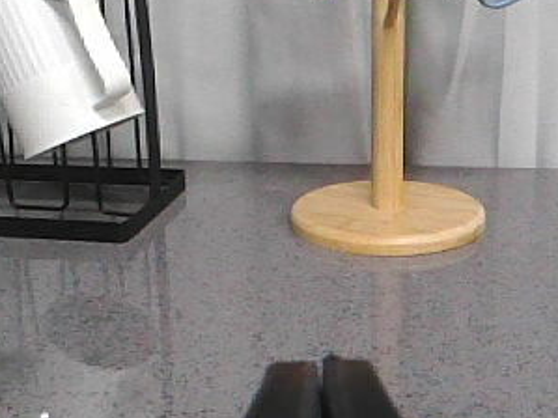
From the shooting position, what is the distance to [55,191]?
68.8 centimetres

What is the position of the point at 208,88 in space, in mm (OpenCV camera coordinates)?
(-62, -105, 807)

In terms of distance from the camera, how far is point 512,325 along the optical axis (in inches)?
18.67

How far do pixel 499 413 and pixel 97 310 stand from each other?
0.743 ft

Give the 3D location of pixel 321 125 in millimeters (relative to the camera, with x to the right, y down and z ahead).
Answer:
(37, -72, 797)

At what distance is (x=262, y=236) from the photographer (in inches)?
24.27

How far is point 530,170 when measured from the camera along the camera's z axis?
29.40 inches

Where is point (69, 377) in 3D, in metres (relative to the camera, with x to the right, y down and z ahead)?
(-0.097, 0.078, 0.432)

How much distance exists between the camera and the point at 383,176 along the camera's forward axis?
631 millimetres

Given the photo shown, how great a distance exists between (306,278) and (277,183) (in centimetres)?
19.6

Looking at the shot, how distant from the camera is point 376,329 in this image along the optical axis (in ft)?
1.559

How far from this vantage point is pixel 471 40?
2.418ft

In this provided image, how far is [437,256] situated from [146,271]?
18.1 centimetres

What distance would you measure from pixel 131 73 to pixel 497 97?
11.53 inches

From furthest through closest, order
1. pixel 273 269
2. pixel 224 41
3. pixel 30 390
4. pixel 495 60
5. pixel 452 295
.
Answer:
pixel 224 41 > pixel 495 60 > pixel 273 269 > pixel 452 295 > pixel 30 390

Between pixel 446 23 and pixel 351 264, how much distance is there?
27.1 cm

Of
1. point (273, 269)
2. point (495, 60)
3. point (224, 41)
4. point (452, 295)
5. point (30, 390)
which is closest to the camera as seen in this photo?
point (30, 390)

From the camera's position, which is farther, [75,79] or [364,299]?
[75,79]

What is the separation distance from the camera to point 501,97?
0.739 metres

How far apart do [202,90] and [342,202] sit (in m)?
0.216

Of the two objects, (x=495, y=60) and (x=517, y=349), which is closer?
(x=517, y=349)

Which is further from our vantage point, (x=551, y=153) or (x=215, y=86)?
(x=215, y=86)

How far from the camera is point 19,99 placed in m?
0.585
